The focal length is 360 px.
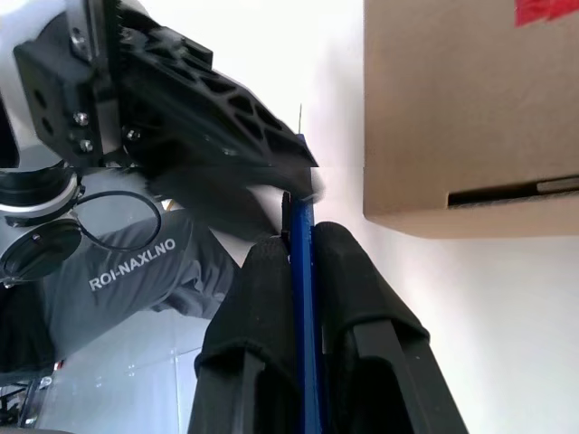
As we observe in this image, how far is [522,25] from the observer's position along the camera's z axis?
9.9 centimetres

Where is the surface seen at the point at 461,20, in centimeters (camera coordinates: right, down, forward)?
(5.7, -6.2, 11.3)

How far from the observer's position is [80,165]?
124mm

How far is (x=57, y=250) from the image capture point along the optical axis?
321 millimetres

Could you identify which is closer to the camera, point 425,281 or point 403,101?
point 403,101

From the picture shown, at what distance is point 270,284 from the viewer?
6.9cm

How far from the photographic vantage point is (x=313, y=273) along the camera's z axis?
3.01 inches

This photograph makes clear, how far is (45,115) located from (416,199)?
122mm

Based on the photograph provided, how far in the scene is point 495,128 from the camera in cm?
10.0

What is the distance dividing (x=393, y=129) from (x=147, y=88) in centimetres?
8.0

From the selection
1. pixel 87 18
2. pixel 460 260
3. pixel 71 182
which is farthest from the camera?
pixel 71 182

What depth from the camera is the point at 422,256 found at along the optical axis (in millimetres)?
170

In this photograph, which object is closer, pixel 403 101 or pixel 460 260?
pixel 403 101

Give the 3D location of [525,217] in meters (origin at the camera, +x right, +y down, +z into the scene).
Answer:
(0.072, 0.001, 0.105)

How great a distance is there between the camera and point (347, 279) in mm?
67

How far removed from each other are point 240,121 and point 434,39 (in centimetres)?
7.3

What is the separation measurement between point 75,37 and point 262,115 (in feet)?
0.19

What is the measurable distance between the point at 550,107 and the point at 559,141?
10mm

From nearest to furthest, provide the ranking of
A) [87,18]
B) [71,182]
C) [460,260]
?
1. [87,18]
2. [460,260]
3. [71,182]

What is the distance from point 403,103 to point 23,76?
0.396 feet

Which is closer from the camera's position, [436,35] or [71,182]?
[436,35]

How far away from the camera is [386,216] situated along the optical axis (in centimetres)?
12.0

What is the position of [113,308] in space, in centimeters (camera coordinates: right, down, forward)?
(-31.6, 17.6, 66.6)
